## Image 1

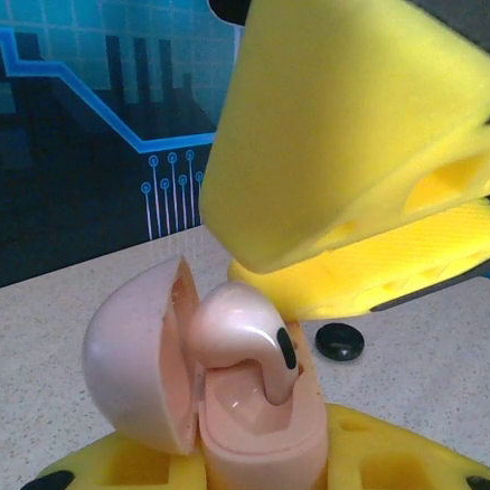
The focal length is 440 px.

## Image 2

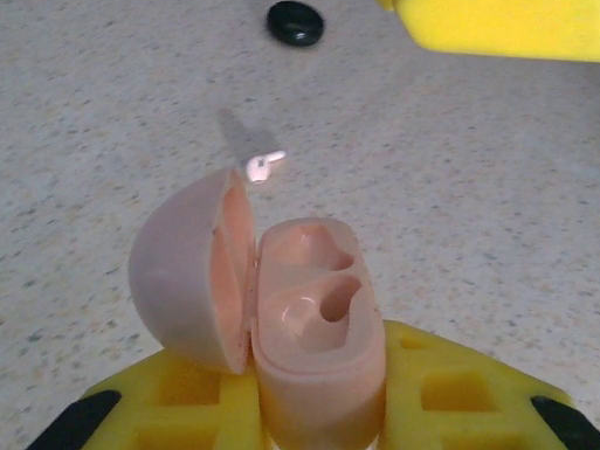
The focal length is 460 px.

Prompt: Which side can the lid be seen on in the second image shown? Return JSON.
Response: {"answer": "left"}

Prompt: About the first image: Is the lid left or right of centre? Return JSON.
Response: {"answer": "left"}

